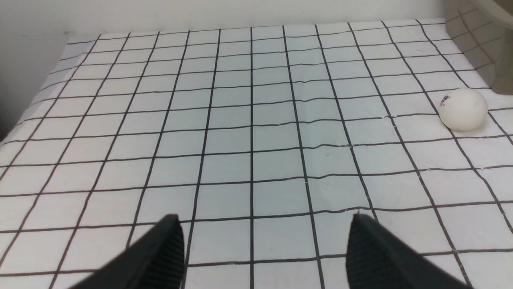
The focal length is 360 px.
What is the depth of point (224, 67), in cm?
45.0
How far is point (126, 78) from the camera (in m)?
0.441
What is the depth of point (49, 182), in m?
0.315
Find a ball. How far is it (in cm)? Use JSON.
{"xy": [463, 105], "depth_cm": 32.5}
